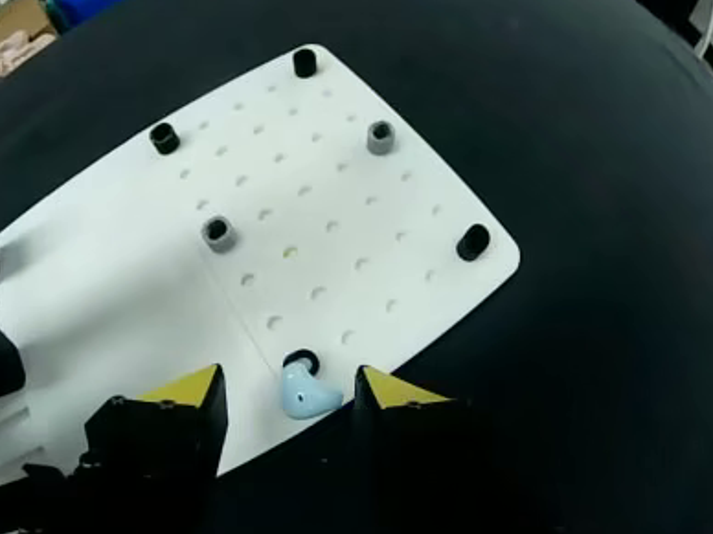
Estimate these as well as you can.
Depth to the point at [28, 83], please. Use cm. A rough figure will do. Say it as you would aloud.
Nineteen centimetres.
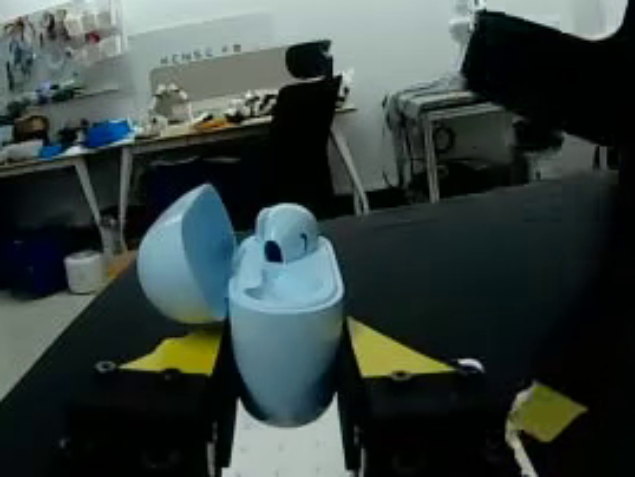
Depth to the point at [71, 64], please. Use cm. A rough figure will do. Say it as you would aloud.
Two hundred eighty-eight centimetres.
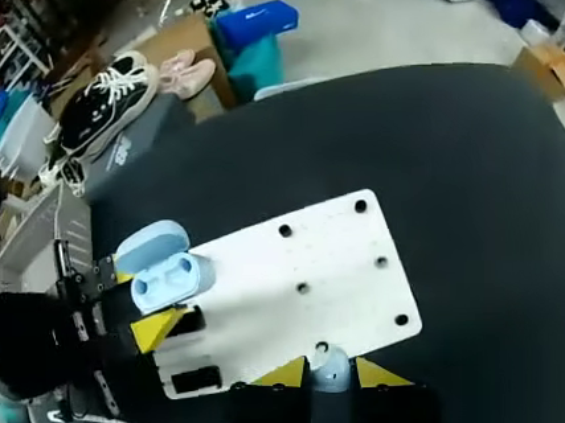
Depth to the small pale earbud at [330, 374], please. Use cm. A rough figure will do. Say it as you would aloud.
Ten centimetres.
